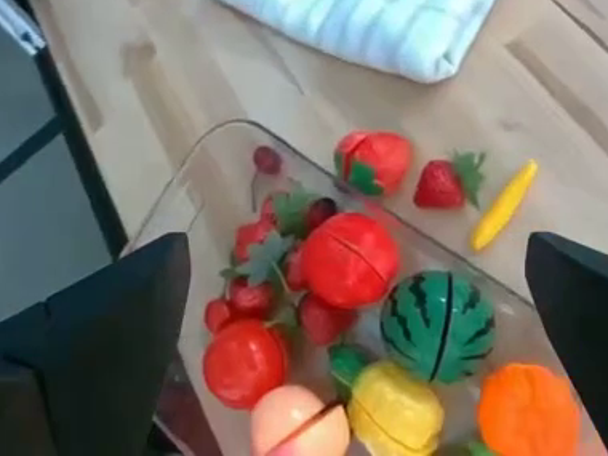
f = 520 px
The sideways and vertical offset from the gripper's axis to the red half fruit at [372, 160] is 0.018 meters right and 0.056 meters down.
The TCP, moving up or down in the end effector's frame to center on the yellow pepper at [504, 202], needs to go 0.079 meters down.
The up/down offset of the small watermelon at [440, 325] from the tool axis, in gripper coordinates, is 0.113 meters down.
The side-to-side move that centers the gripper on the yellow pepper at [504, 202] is 0.101 meters right.
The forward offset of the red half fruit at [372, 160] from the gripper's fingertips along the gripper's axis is 0.213 meters.
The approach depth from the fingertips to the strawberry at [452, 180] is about 0.203 meters.
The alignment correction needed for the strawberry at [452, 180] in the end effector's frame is 0.067 meters right and 0.065 meters down.
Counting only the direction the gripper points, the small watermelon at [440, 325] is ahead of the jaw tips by 0.124 meters.
